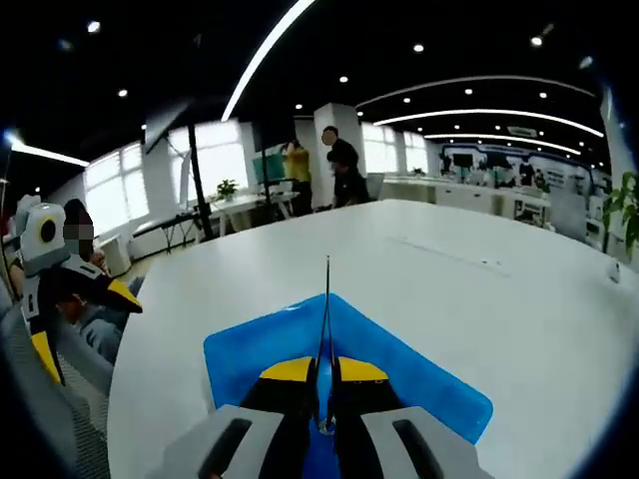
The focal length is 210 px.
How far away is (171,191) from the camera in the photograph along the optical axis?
3.054m

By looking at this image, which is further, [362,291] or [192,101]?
[192,101]

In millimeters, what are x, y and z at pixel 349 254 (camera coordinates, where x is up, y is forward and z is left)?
(1, 416, -55)

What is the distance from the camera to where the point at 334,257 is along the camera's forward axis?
41.1 cm

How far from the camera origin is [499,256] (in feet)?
1.067

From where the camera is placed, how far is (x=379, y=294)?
27.5 centimetres

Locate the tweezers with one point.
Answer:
(326, 300)

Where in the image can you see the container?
(419, 390)

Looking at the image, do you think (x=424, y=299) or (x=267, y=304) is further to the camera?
(x=267, y=304)

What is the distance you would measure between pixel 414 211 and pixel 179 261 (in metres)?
0.850

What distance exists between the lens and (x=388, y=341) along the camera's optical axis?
5.11 inches

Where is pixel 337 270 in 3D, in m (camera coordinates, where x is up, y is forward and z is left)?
(-0.026, 0.355, -0.026)

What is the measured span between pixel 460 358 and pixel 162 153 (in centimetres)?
454.5

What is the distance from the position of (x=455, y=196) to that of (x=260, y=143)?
2.182m

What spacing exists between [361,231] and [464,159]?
4971 millimetres

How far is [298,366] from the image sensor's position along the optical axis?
0.292 feet

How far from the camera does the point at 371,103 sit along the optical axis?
3.482m

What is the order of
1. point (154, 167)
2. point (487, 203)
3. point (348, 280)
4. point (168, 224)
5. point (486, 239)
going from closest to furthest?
point (348, 280)
point (486, 239)
point (168, 224)
point (487, 203)
point (154, 167)

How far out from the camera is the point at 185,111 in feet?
1.580
